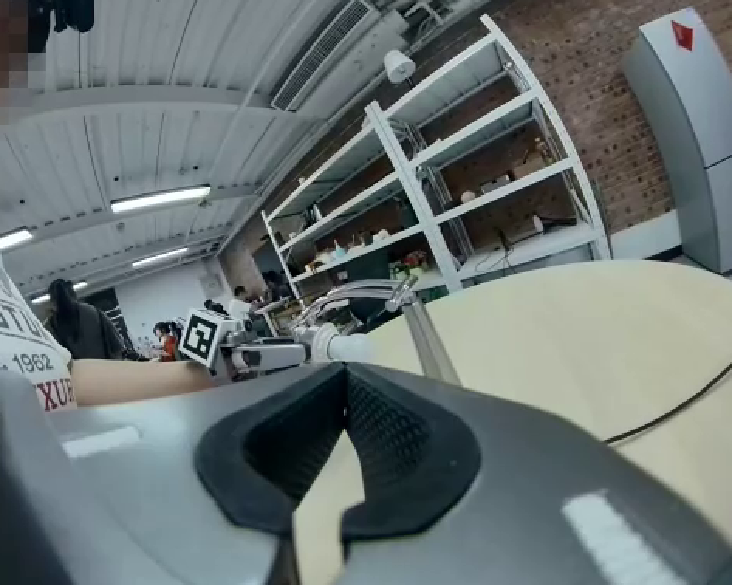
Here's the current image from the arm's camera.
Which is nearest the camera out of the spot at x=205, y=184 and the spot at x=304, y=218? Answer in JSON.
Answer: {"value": "spot at x=205, y=184"}
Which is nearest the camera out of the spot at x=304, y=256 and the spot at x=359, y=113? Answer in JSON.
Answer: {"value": "spot at x=359, y=113"}
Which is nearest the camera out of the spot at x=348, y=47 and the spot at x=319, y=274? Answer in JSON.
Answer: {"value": "spot at x=348, y=47"}
